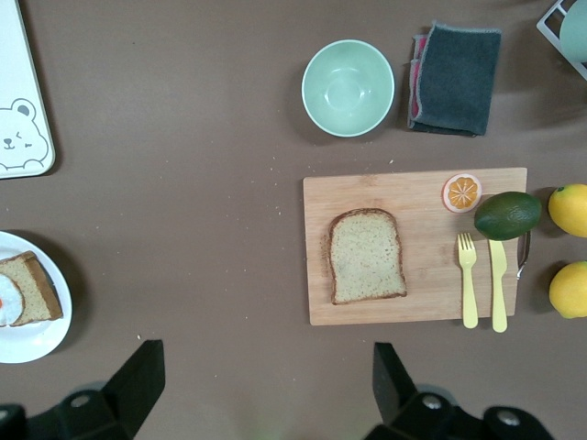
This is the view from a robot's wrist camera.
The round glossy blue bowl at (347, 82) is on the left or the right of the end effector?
right
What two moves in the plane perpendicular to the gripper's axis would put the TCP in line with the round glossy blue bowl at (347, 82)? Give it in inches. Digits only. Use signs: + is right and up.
3.4, 8.4
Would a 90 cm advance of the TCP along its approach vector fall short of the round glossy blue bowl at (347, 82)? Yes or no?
no
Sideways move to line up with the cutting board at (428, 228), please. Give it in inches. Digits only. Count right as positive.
8.5
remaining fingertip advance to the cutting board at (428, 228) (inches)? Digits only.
14.8
